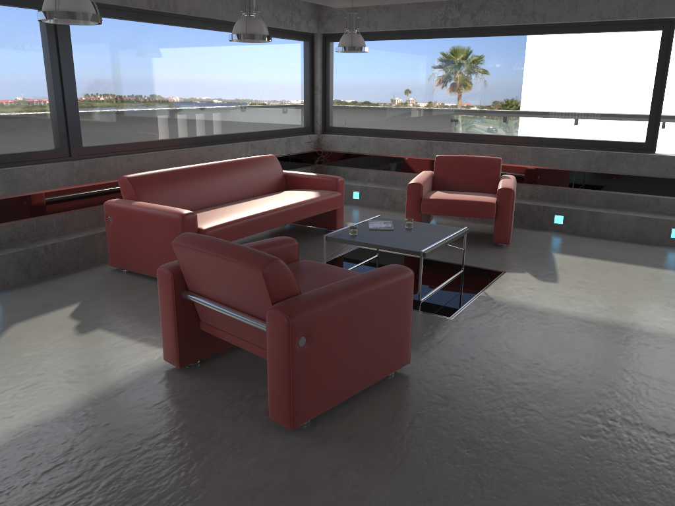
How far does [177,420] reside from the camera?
3.07m

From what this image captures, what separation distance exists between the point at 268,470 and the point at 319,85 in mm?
7270

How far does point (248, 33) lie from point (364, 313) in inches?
122

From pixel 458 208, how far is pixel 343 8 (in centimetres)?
390

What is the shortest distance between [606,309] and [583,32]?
3.98 metres

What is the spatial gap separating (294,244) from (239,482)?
1844 mm

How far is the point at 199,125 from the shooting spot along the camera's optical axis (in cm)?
723

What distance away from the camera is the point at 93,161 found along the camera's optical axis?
5888mm

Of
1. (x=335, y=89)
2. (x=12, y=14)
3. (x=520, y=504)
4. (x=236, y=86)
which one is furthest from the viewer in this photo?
(x=335, y=89)

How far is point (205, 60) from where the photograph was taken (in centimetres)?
715

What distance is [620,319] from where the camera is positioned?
4462 millimetres

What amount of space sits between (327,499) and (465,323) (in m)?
2.19

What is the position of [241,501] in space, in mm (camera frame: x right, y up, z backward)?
(-406, -1052, -2472)

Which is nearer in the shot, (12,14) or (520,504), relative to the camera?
(520,504)

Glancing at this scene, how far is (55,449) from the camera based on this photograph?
282 centimetres

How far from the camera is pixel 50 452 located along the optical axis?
2.79m

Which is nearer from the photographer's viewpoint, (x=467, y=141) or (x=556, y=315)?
(x=556, y=315)

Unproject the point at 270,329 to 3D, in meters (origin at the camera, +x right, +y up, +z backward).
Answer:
(-0.32, -0.37, -2.84)

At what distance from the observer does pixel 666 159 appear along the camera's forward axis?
6747 mm

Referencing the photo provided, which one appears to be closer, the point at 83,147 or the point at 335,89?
the point at 83,147

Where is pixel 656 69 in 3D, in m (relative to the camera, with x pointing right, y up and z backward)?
(3.68, 2.12, -6.76)

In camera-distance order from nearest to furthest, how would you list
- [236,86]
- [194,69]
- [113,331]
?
[113,331] → [194,69] → [236,86]

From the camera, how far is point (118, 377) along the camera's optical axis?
3511mm
